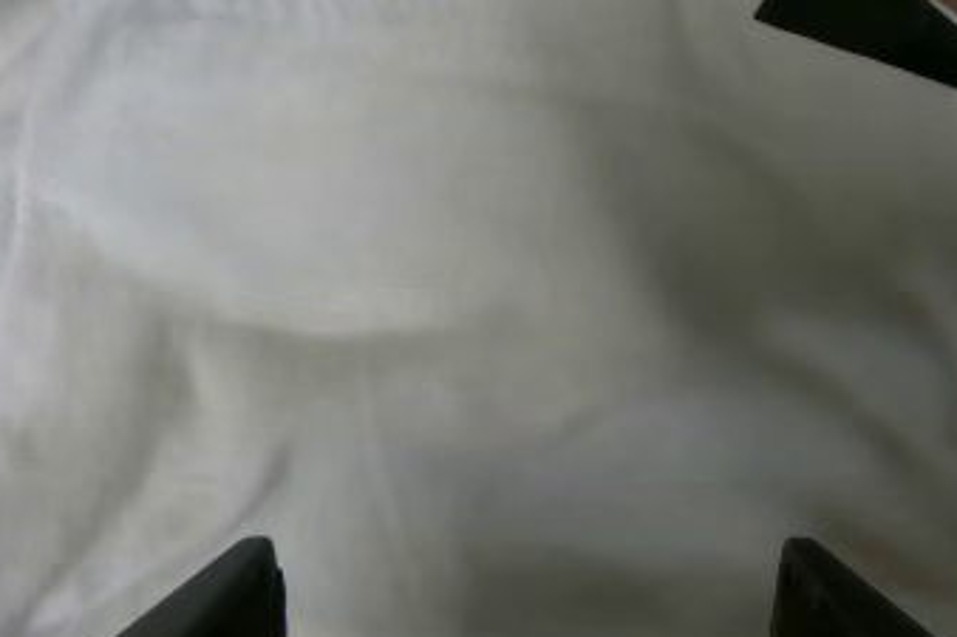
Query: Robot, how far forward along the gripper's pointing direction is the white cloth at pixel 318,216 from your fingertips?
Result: 61 mm
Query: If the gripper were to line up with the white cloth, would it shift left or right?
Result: Left
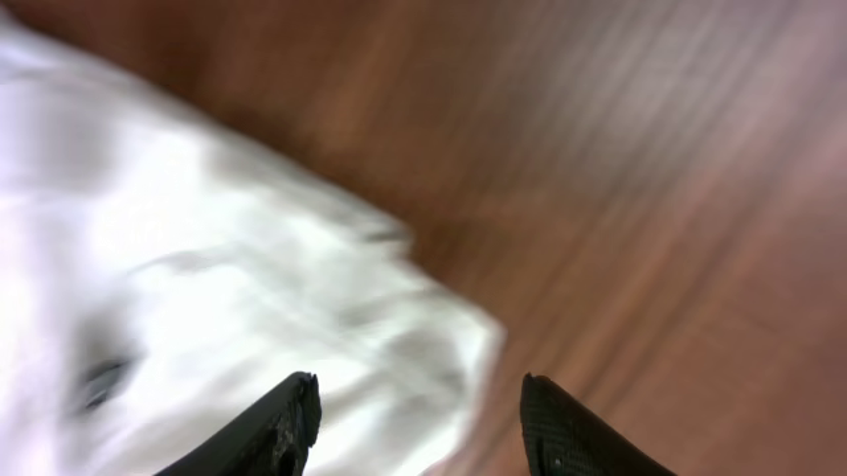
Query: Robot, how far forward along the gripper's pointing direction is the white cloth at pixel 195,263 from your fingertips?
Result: 40 mm
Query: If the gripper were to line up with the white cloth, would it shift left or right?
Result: Left
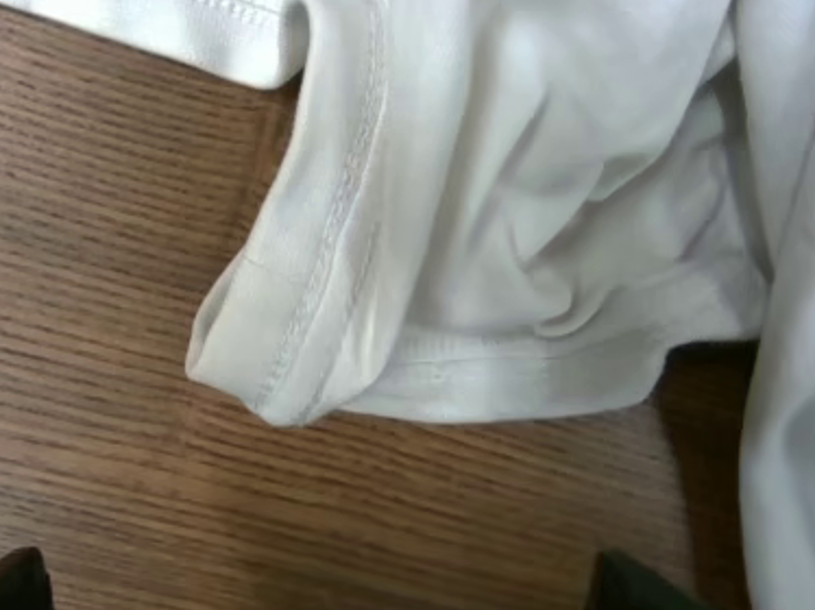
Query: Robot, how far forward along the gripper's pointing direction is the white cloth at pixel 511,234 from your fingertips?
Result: 67 mm
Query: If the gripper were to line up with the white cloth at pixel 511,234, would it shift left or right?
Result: Right
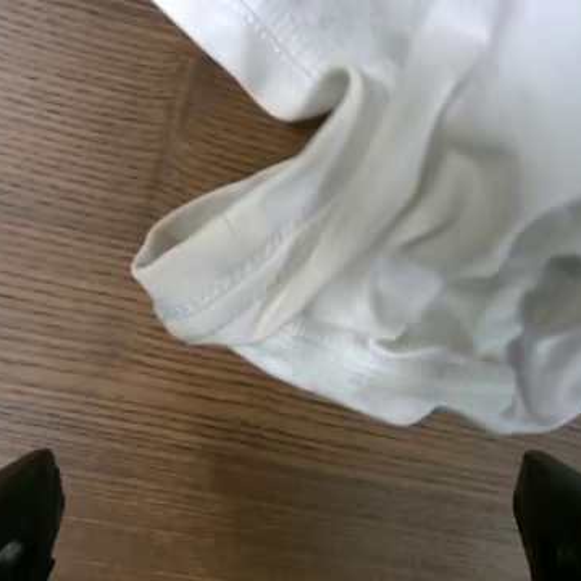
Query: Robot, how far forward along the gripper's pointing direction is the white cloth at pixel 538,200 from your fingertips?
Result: 64 mm
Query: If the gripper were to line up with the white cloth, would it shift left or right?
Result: Right
